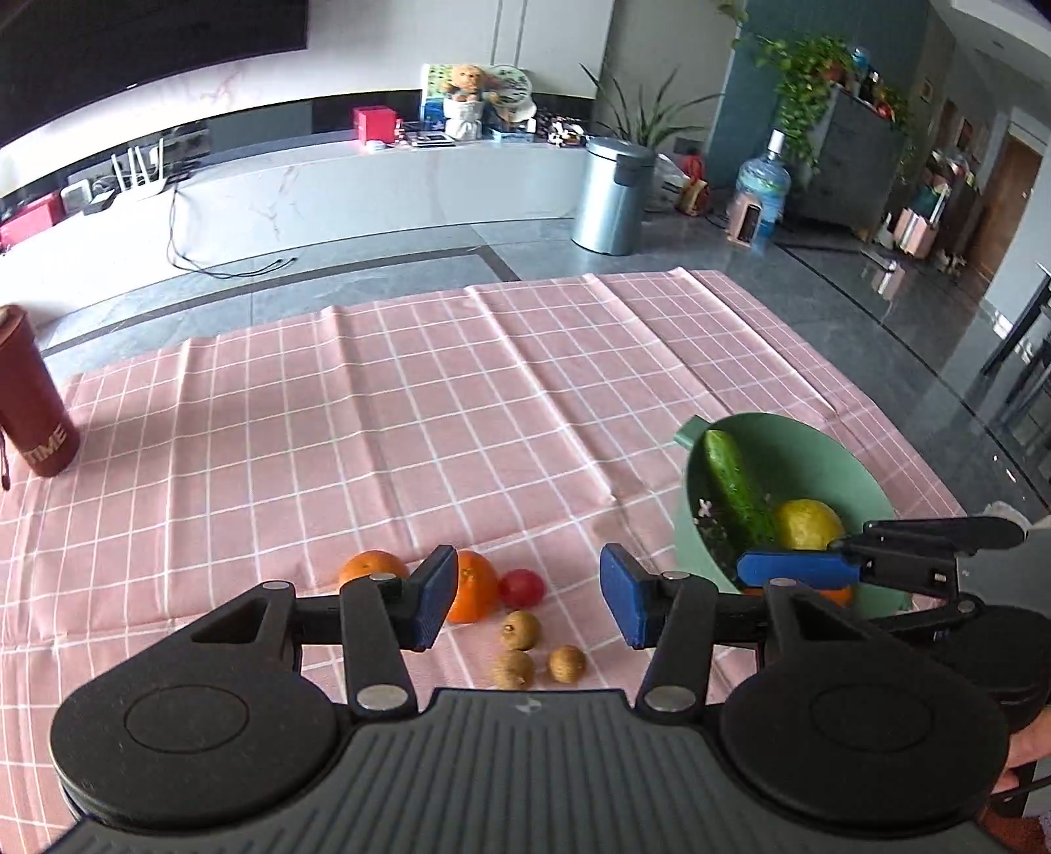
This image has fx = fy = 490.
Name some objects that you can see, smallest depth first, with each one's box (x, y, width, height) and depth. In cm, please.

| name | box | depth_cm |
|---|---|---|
| brown round fruit | [492, 650, 43, 40] | 26.5 |
| brown round fruit | [548, 645, 39, 40] | 27.2 |
| brown round fruit | [501, 610, 40, 40] | 28.3 |
| orange fruit | [339, 550, 70, 37] | 28.6 |
| orange fruit | [447, 550, 52, 73] | 28.7 |
| red round fruit | [499, 568, 47, 42] | 30.6 |
| green cucumber | [703, 430, 74, 126] | 31.9 |
| yellow fruit | [774, 499, 71, 52] | 32.4 |
| green bowl | [675, 413, 235, 205] | 38.2 |
| pink box | [353, 106, 45, 39] | 140.5 |
| teddy bear | [443, 64, 44, 38] | 143.7 |
| metal trash can | [572, 137, 84, 119] | 146.5 |
| green potted plant | [752, 34, 99, 130] | 172.2 |
| green potted plant | [581, 64, 141, 86] | 178.6 |
| large water bottle | [736, 130, 55, 108] | 200.7 |
| pink box | [893, 208, 45, 51] | 283.7 |

